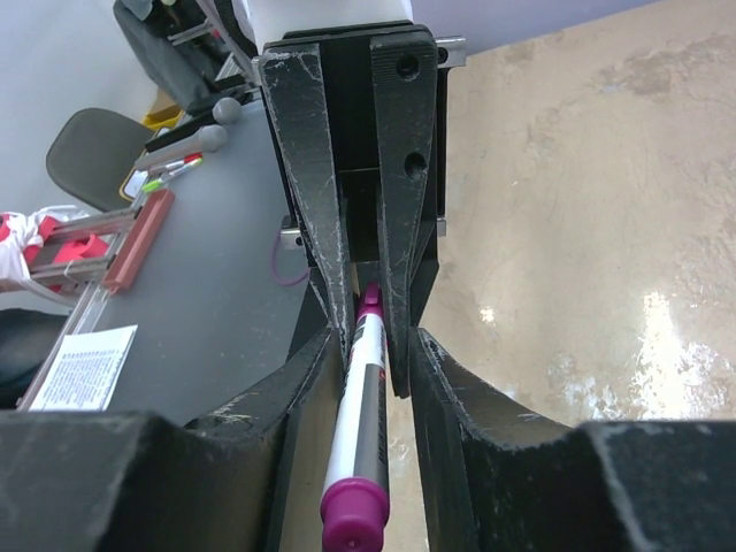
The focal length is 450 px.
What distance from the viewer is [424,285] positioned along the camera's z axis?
7.07 inches

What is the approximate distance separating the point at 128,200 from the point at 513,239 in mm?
1244

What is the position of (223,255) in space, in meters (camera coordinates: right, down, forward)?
(-0.231, -0.041, 0.681)

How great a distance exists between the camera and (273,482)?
5.1 centimetres

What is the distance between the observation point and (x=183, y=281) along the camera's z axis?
69.1cm

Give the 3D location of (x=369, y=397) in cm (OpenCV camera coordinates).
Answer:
(-0.2, 2.6, 10.3)

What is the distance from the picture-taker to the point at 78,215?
98.2 centimetres

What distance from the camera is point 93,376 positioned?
0.66 m

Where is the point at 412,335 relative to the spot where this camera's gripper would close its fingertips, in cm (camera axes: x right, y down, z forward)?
(1.2, -0.1, -0.6)

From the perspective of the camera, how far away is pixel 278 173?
73.7cm

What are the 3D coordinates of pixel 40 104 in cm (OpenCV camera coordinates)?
(-148.6, -79.1, 197.4)

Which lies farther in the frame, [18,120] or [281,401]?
[18,120]

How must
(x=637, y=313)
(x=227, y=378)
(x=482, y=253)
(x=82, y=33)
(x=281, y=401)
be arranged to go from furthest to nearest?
(x=82, y=33) → (x=227, y=378) → (x=482, y=253) → (x=637, y=313) → (x=281, y=401)

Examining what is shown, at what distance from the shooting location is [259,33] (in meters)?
0.17

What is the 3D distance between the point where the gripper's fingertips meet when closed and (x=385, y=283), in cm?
2.0

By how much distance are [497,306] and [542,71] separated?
368 millimetres

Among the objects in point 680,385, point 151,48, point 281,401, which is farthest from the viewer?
point 151,48

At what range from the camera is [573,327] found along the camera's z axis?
0.42m

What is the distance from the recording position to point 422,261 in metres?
0.18

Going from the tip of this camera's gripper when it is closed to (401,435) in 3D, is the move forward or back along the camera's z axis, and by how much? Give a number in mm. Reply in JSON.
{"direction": "forward", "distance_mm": 281}

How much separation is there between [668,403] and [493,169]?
1.068 feet

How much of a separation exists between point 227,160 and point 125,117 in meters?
0.89

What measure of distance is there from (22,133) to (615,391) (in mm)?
2422

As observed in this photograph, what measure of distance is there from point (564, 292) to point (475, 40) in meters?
0.47

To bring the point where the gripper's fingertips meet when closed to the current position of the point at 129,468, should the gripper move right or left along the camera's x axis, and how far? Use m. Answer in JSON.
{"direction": "left", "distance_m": 0.016}

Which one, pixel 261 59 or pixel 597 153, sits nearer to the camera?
pixel 261 59

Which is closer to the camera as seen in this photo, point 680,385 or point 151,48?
point 680,385
